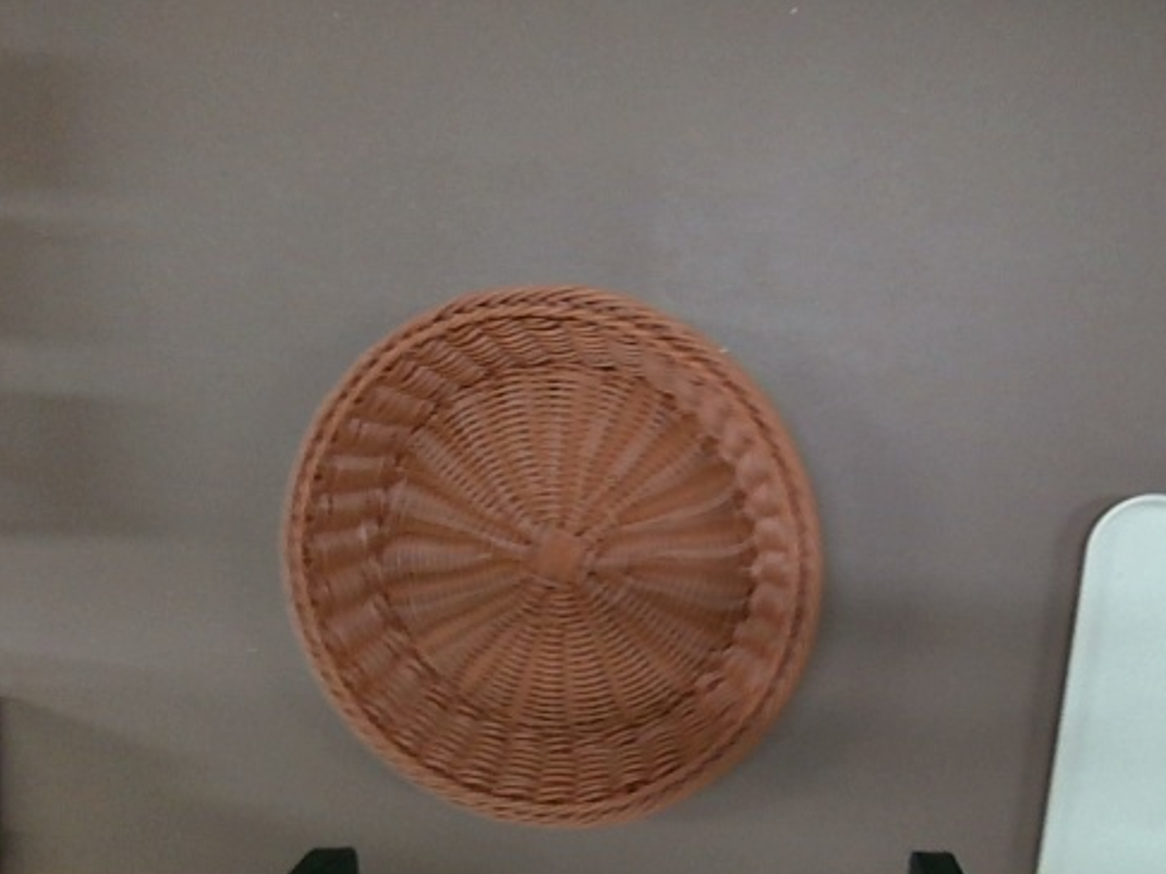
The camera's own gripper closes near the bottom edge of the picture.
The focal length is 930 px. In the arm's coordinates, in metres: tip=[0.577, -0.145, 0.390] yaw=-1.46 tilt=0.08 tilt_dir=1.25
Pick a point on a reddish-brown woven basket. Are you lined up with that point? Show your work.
Reddish-brown woven basket: pixel (554, 554)
Spot straight below the gripper: (732, 571)
Gap right in the image ≈ -0.103 m
Gap up in the image ≈ 0.009 m
Image right, in the arm's axes = (cos(yaw), sin(yaw)) = (cos(-1.46), sin(-1.46)) = (0.111, -0.994)
Image up, in the arm's axes = (-sin(yaw), cos(yaw)) = (0.994, 0.111)
Move = gap right * image right + gap up * image up = -0.103 * (0.111, -0.994) + 0.009 * (0.994, 0.111) = (-0.002, 0.103) m
Goal = tip + move = (0.577, -0.145) + (-0.002, 0.103) = (0.575, -0.042) m
Distance to move = sqrt((-0.002)^2 + 0.103^2) = 0.103 m
Lined up (within 0.02 m)? 0.103 >= 0.02, so no
